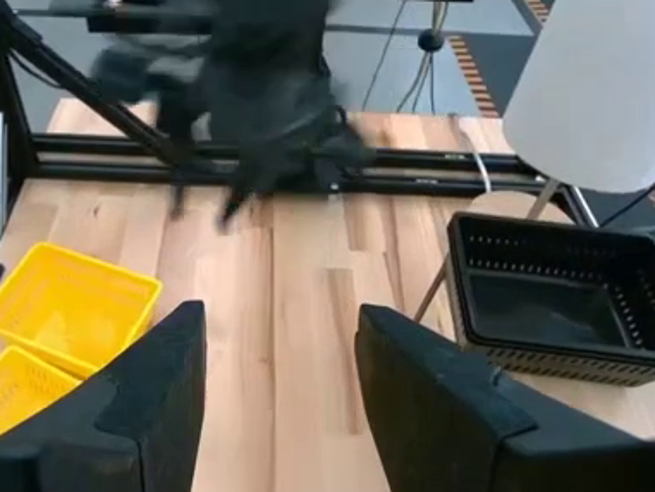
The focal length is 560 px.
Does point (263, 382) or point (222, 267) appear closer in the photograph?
point (263, 382)

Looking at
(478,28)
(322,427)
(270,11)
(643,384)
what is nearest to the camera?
(270,11)

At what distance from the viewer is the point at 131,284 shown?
56.3 cm

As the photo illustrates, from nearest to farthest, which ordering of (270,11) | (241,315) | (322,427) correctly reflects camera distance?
(270,11)
(322,427)
(241,315)

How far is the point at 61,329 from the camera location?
0.558 metres

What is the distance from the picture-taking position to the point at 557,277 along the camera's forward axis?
1.651 ft

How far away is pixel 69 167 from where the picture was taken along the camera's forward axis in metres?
0.697

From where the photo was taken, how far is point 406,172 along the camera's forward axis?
79.4cm

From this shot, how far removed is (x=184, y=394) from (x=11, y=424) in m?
0.533

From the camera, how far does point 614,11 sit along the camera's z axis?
47.5cm

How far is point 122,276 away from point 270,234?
19.9 centimetres

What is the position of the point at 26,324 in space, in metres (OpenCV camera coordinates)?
(-0.316, 0.083, 0.549)

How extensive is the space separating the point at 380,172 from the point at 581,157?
28.1cm

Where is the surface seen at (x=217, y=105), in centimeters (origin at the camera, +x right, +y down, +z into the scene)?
(-6.6, -8.3, 32.3)

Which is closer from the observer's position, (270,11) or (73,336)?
(270,11)

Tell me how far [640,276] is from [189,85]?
15.03 inches

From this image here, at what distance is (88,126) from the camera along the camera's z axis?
0.755 meters

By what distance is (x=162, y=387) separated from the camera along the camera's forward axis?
67 millimetres

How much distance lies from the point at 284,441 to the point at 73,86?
0.449 meters

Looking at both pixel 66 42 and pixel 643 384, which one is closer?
pixel 643 384

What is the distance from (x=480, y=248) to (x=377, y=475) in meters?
0.224

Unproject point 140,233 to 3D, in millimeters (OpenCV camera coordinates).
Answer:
(-231, -16, 662)

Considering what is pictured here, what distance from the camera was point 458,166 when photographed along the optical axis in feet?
2.657
